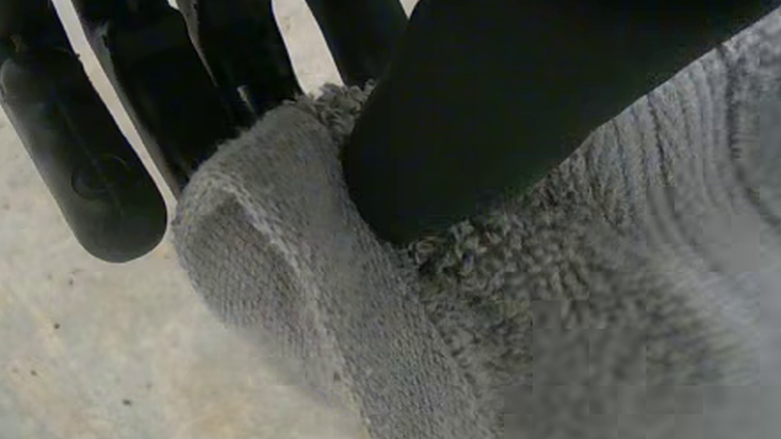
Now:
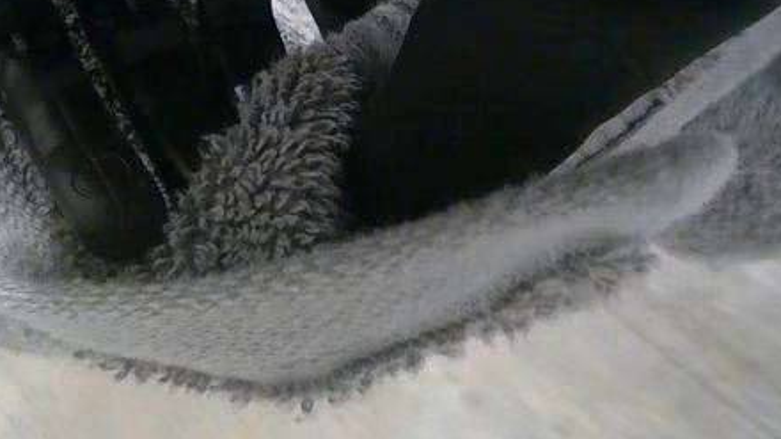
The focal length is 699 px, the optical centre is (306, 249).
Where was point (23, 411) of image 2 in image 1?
out of view
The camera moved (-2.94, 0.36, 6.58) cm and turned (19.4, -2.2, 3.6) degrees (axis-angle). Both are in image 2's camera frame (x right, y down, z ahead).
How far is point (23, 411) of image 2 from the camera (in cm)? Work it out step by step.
In image 1: out of view, so can't triangulate
Estimated depth ≈ 58.7 cm
